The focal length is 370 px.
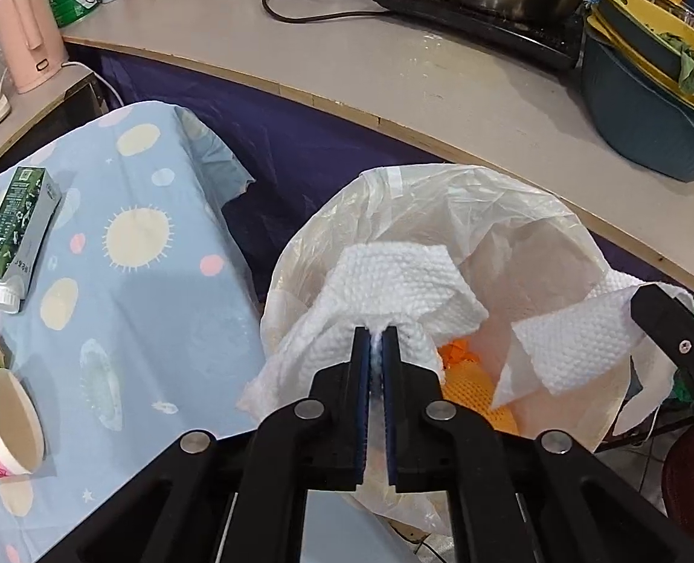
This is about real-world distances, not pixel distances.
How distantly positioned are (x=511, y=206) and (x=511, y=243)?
0.140ft

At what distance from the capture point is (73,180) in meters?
0.303

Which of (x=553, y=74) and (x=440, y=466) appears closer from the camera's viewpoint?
(x=440, y=466)

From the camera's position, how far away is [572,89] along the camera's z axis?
34.9cm

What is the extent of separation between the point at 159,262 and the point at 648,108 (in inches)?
17.40

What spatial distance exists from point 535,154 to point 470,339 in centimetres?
22.3

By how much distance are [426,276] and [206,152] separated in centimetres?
40.4

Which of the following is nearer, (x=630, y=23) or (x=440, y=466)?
(x=440, y=466)

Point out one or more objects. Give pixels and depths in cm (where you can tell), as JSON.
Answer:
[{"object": "plastic-lined trash bin", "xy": [495, 210], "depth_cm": 28.3}, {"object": "kettle", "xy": [21, 23]}, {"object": "counter", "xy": [435, 78], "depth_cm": 33.7}, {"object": "white paper towel", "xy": [398, 283], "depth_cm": 16.0}]

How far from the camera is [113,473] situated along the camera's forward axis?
0.620ft

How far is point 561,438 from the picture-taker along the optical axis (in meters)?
0.065

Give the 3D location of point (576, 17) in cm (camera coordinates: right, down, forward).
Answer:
(35.1, -40.1, 38.2)

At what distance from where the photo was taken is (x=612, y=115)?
270 millimetres

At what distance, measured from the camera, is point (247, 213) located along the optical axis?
2.320 ft

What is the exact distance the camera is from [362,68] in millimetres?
343

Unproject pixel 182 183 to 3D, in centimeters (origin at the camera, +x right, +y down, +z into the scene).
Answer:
(-15.4, -8.6, 31.2)

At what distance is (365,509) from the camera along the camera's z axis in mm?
200
